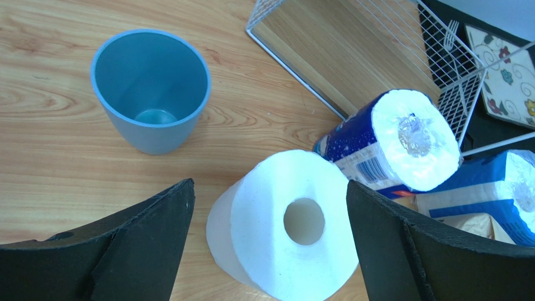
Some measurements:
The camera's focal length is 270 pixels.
<question>In the picture, is the blue cup at (151, 93) further left or further right than the plain white roll at (295, 225)?</question>
<answer>left</answer>
<question>In the photo, does the blue-wrapped roll at (495, 182) lie right or left of the blue-label roll at (389, 141)?</question>
<answer>right</answer>
<question>quick one: in the image, would the blue-label roll at (389, 141) go down or up to get to the blue cup at (151, 93)?</question>
<answer>up</answer>
